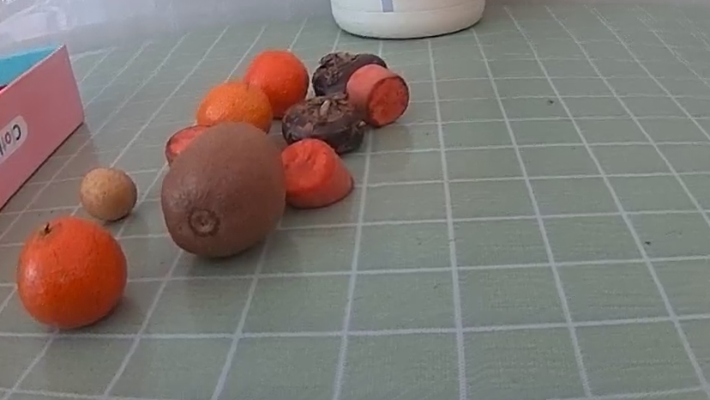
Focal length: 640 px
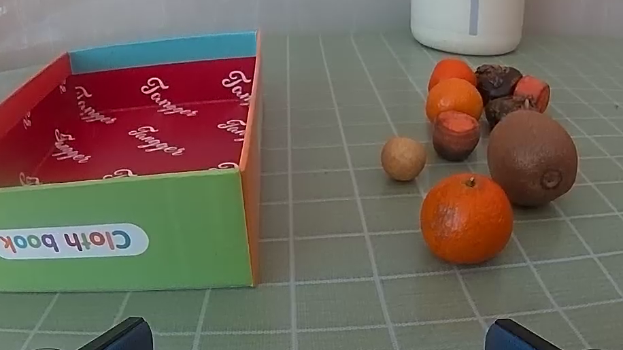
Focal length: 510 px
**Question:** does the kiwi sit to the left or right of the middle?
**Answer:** right

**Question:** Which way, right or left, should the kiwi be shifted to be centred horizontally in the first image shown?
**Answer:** right

